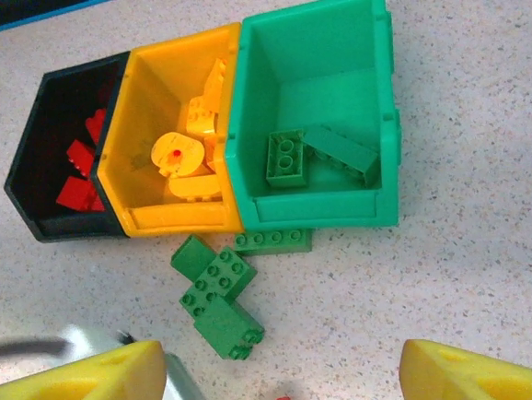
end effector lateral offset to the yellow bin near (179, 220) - Left by 0.087m
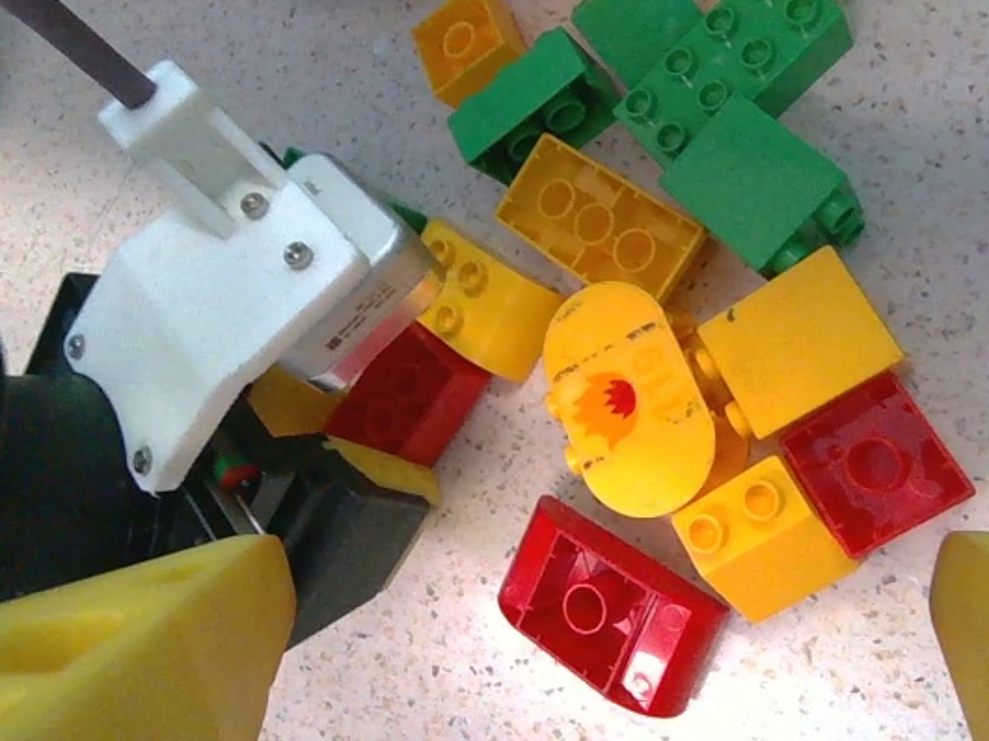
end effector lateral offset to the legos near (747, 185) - Right by 0.036m
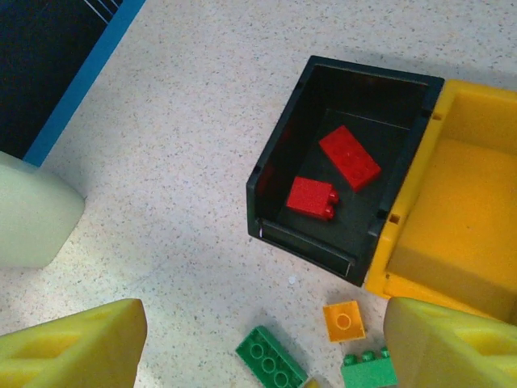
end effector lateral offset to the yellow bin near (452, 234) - Right by 0.173m
